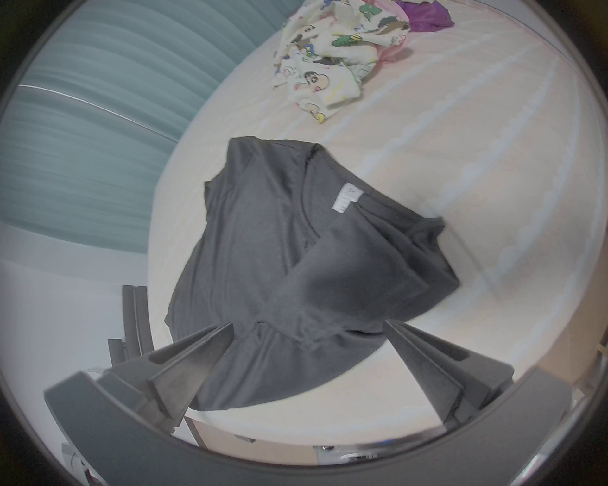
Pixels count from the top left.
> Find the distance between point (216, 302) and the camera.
0.253 meters
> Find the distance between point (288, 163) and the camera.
0.212 meters
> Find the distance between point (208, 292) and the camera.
0.271 meters
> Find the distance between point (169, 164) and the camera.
0.823 meters
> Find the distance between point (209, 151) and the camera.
0.405 meters
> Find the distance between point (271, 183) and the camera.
0.218 meters
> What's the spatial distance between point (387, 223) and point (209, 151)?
0.512 meters
